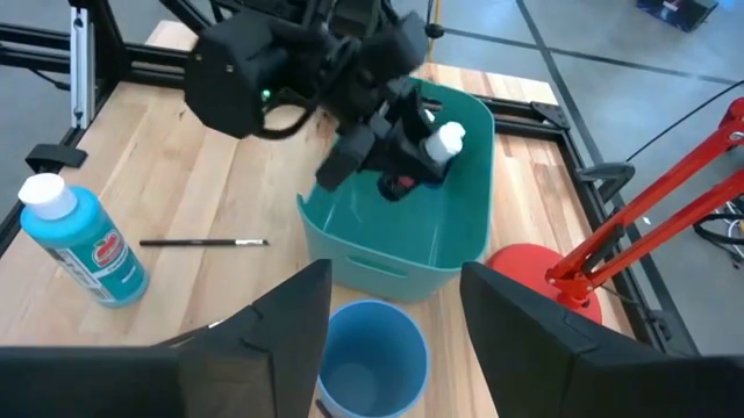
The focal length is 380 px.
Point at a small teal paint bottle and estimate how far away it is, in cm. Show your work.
Position in the image: (65, 221)
Edges: (59, 262), (106, 214)
Size in the image = sqrt((106 - 59)**2 + (262 - 214)**2) = 67 px
True size ~ 5.2 cm
Distance from the camera = focal length * true size / size in the image = 380 * 5.2 / 67 = 29.5 cm
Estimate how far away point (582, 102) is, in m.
2.330
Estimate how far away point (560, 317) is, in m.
0.071
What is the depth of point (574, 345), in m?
0.061
